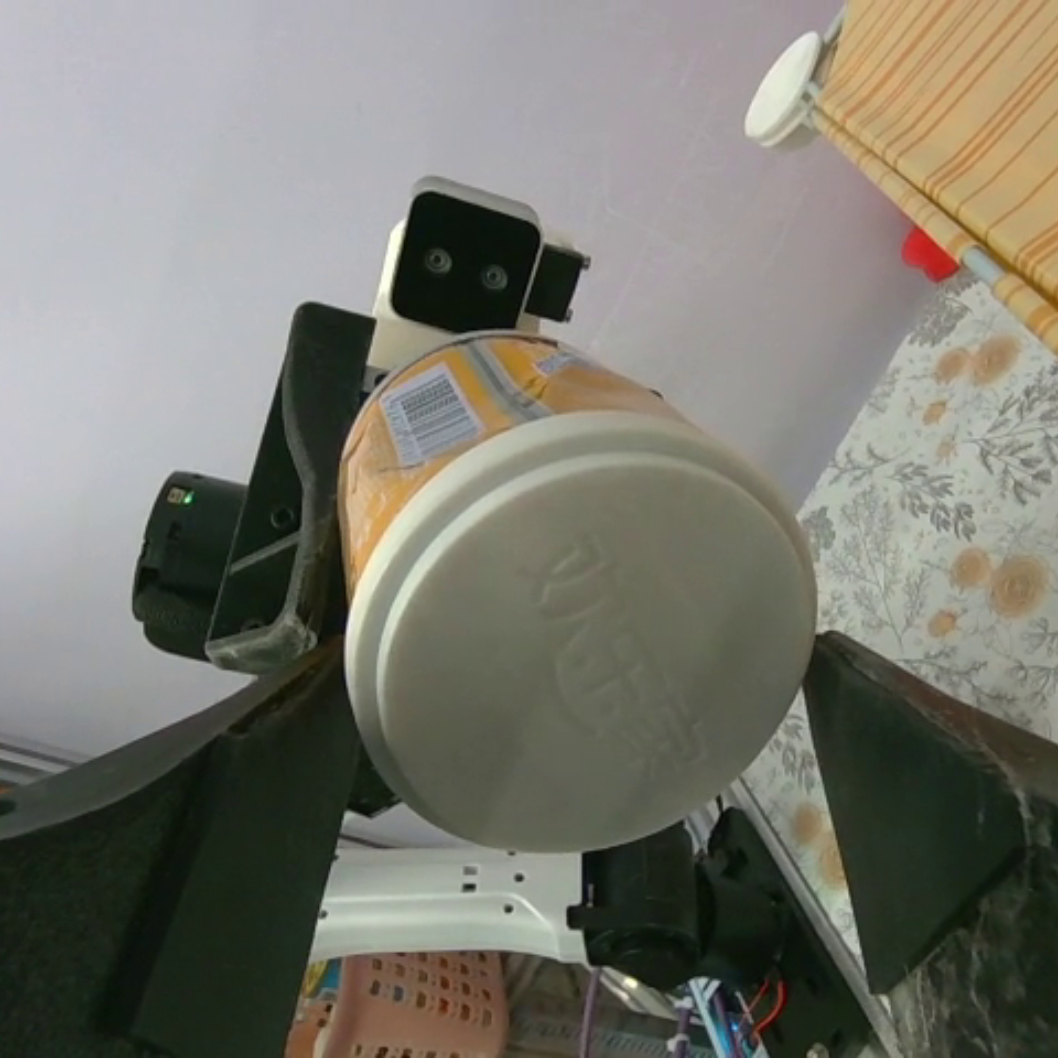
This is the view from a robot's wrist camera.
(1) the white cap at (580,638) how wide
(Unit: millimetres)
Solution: approx. 65mm
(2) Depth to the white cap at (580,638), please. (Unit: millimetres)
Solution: approx. 116mm
